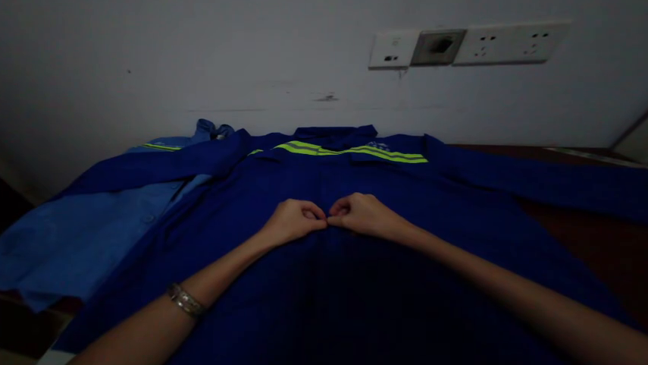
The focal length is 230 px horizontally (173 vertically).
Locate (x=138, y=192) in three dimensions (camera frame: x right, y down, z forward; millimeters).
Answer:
(-370, 33, 410)

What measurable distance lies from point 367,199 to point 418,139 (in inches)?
15.71

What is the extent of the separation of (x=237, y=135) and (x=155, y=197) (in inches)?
12.59

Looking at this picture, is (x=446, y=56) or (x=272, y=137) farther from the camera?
(x=272, y=137)

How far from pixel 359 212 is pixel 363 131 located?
1.296 feet

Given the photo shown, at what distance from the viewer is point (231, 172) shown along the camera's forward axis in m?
0.487

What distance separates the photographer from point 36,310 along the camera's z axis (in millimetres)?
251

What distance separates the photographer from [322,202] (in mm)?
439

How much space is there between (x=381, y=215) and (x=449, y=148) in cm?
42.2

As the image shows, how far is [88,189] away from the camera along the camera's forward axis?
0.412m

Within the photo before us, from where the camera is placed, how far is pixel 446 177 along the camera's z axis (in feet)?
1.796

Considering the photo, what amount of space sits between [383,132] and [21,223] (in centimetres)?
83.5

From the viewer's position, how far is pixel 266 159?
0.545 metres

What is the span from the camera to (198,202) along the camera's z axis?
396 mm

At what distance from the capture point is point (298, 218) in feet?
1.183

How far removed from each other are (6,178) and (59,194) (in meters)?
1.130

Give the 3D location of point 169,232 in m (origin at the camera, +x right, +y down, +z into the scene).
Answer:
(-0.240, 0.106, 0.342)

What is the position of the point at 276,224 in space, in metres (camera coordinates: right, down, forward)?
(-0.068, 0.076, 0.340)

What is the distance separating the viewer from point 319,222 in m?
0.378
